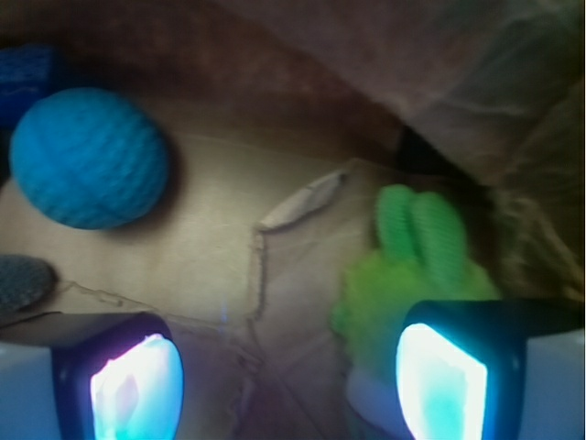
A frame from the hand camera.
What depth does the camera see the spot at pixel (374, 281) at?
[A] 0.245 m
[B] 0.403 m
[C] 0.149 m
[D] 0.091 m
D
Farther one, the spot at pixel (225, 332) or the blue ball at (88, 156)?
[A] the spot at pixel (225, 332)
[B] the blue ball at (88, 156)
A
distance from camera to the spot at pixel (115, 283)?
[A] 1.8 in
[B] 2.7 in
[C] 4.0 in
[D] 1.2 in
C
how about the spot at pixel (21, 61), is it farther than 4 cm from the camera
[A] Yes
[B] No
A
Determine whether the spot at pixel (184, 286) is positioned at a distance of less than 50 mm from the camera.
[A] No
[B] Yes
A
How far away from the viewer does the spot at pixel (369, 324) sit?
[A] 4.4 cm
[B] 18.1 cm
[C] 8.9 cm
C
